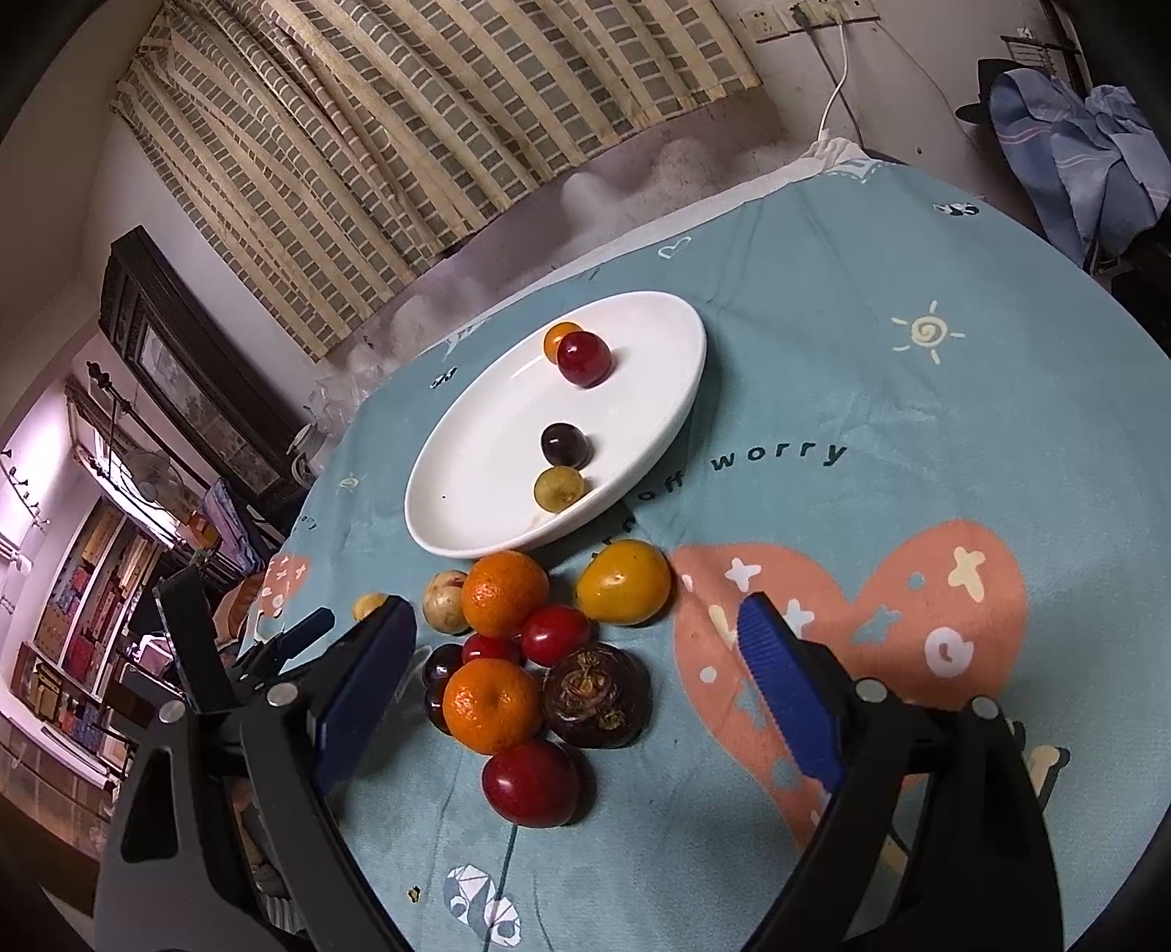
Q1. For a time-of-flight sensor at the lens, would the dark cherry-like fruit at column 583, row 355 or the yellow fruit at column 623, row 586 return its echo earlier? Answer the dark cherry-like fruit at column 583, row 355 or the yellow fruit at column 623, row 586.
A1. The yellow fruit.

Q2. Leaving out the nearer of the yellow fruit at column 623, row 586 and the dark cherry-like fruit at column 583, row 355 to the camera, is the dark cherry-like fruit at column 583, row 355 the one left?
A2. Yes.

